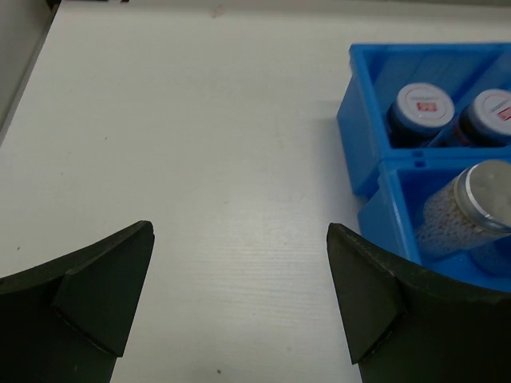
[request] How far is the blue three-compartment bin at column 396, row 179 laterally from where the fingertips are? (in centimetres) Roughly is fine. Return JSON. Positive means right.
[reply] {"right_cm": 14}
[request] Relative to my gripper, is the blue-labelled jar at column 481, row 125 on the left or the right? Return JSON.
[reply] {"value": "right"}
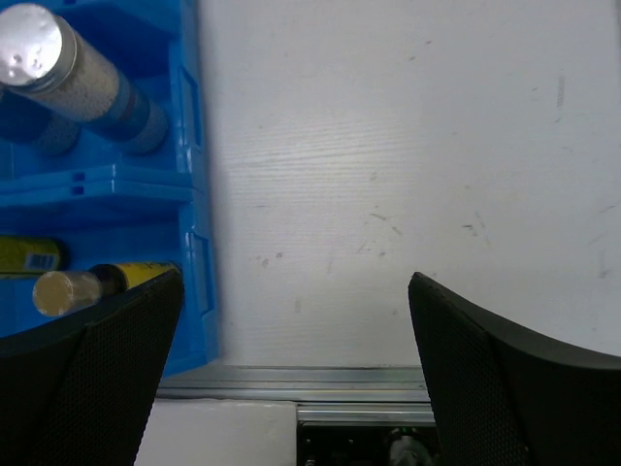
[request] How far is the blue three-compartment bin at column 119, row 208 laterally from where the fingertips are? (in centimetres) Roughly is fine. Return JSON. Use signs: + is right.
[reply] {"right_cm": -15}
